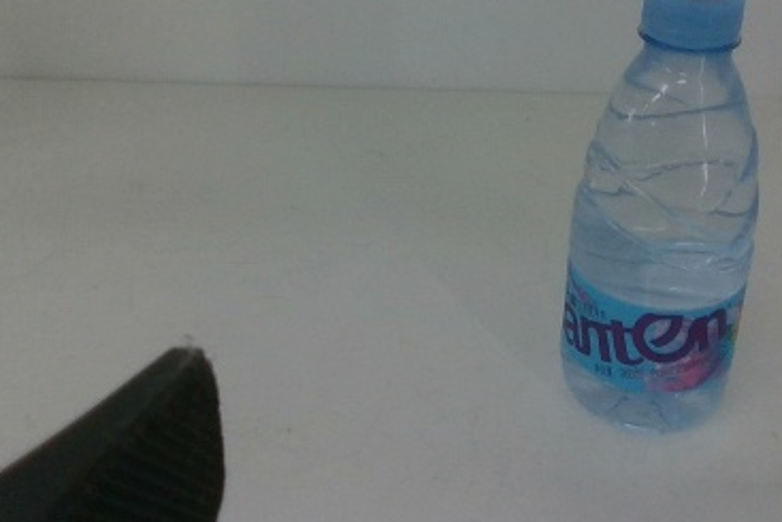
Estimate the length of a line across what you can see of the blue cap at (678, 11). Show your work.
Actual size: about 3.1 cm
Edge pixels: (643, 6), (740, 22)
Apparent size = sqrt((740 - 643)^2 + (22 - 6)^2) = 98 px
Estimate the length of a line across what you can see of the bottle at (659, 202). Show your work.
Actual size: about 6.2 cm
Edge pixels: (577, 193), (755, 214)
Apparent size = sqrt((755 - 577)^2 + (214 - 193)^2) = 179 px
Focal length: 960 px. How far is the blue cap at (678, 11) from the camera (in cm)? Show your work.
Depth = focal length * actual size / apparent size = 960 * 3.1 / 98 = 30.4 cm
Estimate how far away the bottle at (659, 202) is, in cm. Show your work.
Depth = focal length * actual size / apparent size = 960 * 6.2 / 179 = 33.3 cm
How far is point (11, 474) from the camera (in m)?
0.086
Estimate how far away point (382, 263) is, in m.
0.468
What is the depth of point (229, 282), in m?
0.447
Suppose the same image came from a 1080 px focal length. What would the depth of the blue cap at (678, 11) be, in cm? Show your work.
Depth = focal length * actual size / apparent size = 1080 * 3.1 / 98 = 34.2 cm
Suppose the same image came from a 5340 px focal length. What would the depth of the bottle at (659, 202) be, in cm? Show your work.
Depth = focal length * actual size / apparent size = 5340 * 6.2 / 179 = 185.0 cm
